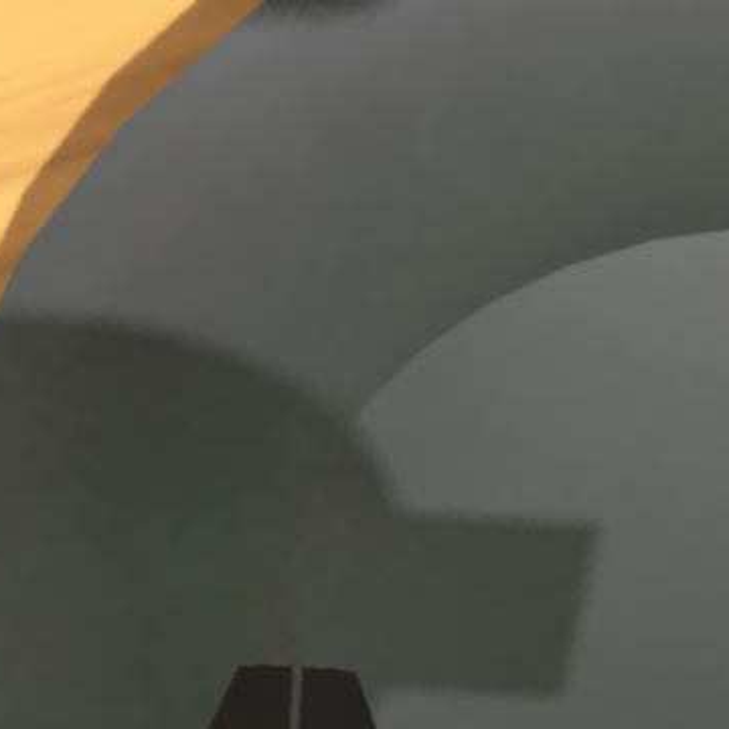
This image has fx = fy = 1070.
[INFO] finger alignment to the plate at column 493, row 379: right 0.7 in, then up 0.8 in
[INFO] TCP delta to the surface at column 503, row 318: right 0.7 in, then up 1.0 in, then forward 0.8 in
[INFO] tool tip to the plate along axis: 0.8 in
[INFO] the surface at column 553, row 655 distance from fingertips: 1.4 in
